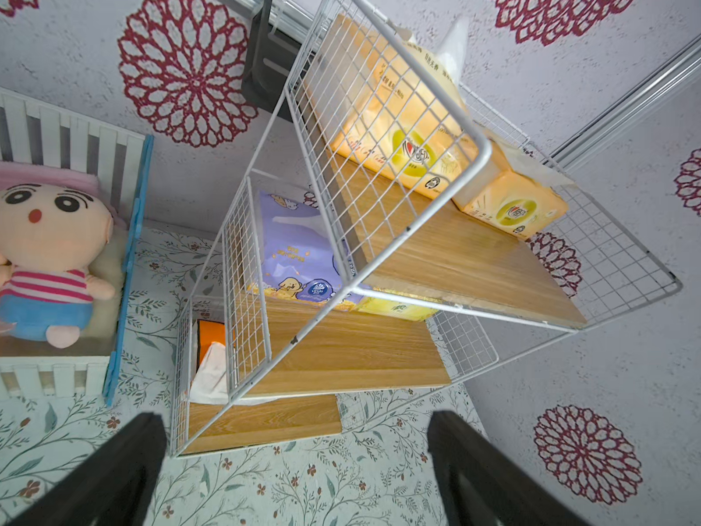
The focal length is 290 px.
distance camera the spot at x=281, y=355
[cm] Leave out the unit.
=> 19.1
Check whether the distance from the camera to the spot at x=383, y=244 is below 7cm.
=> no
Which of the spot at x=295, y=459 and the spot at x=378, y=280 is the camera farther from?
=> spot at x=295, y=459
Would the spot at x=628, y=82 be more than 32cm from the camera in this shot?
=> yes
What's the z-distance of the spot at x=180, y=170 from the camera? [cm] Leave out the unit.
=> 50.1
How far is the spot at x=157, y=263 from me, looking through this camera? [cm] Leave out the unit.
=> 49.6
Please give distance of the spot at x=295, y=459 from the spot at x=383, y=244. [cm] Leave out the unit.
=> 45.0
